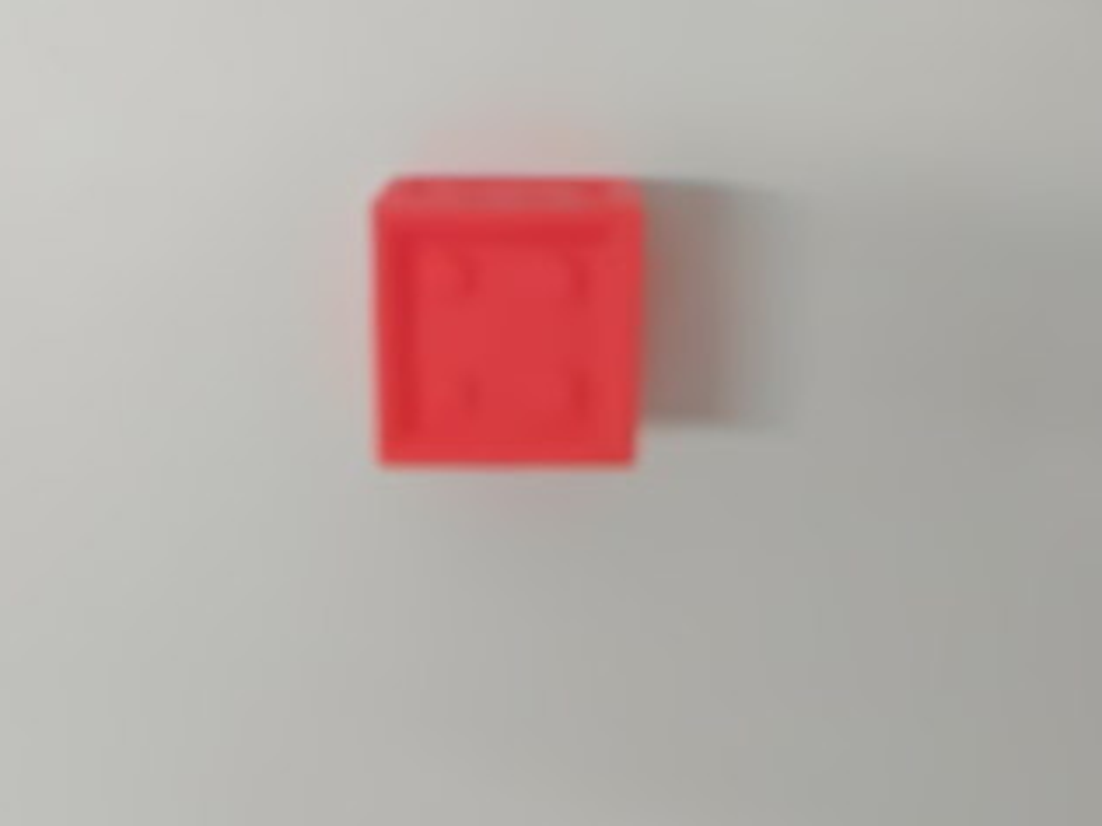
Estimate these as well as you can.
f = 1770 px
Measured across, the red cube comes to 5.2 centimetres.
